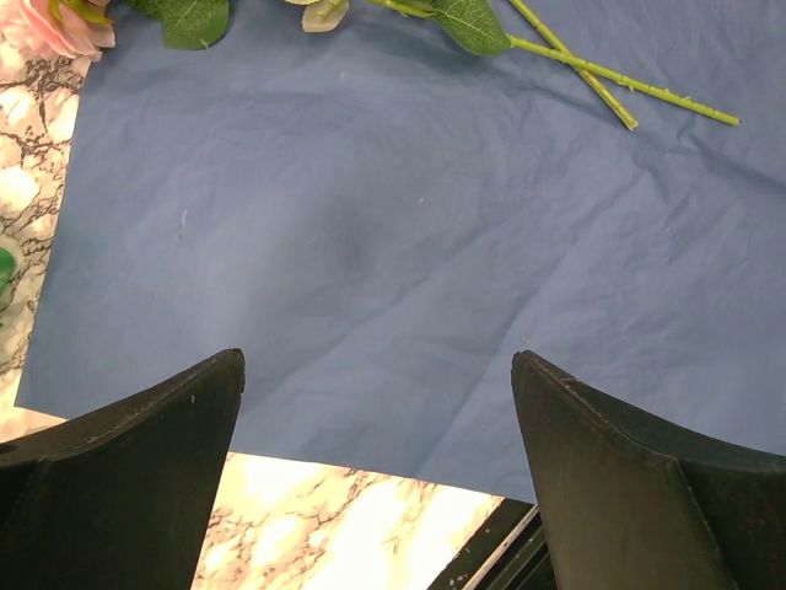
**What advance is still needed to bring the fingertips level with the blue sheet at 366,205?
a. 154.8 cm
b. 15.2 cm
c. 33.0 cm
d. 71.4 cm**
b

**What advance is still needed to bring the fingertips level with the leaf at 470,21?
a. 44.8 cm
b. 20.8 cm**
b

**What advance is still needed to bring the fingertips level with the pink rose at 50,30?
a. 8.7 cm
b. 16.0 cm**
b

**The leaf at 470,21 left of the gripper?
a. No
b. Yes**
a

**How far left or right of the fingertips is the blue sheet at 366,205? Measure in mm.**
Left by 12 mm

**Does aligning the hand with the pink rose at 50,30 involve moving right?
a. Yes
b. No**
b

